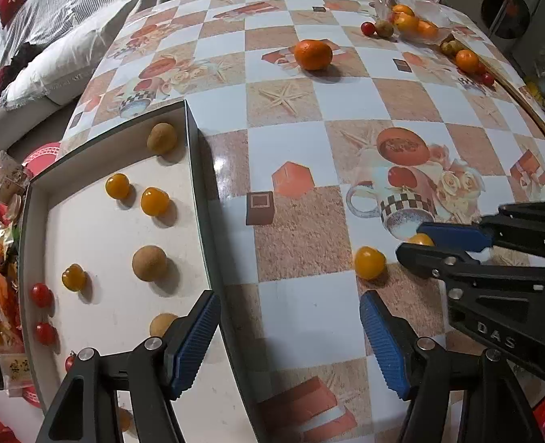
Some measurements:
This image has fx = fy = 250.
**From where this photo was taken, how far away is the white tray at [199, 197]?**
0.158 meters

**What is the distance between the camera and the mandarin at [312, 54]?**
0.199 meters

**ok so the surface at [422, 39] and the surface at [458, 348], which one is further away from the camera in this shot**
the surface at [422, 39]

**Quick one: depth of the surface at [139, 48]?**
0.280 meters

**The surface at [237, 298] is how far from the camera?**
0.160 meters

